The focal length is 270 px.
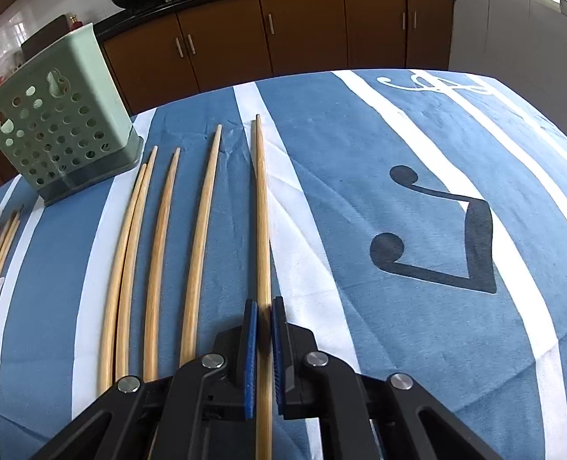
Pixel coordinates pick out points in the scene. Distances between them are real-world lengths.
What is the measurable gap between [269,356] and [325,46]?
4.898 ft

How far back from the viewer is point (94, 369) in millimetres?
114

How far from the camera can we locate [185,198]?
191 millimetres

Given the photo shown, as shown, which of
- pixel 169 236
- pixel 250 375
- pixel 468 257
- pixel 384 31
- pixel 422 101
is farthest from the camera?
pixel 384 31

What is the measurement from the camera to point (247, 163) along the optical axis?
208 millimetres

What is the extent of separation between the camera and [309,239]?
158 millimetres

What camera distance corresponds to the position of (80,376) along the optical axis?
0.363ft

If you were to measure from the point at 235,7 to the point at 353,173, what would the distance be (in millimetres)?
1267

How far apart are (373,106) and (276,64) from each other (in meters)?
1.213

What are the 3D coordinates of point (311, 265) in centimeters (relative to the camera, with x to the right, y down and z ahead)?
(1.5, 1.9, 14.7)

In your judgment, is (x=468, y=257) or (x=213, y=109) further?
(x=213, y=109)

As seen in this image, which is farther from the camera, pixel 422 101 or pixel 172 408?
pixel 422 101

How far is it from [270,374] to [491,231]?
0.167 meters

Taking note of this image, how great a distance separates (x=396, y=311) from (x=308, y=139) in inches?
6.18

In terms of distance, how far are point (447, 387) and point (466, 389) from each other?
0.012 metres

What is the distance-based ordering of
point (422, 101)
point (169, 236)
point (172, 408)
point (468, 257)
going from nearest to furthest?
point (172, 408) < point (468, 257) < point (169, 236) < point (422, 101)

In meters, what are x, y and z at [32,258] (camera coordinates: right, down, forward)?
(-0.233, 0.024, 0.173)

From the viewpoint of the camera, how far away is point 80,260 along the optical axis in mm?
165

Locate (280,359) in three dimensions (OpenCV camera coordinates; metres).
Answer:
(-0.001, 0.042, 0.082)

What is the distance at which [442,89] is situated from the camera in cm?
29.2

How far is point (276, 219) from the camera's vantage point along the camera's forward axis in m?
0.170

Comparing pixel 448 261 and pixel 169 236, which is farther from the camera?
pixel 169 236

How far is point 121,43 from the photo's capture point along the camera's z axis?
0.894 m
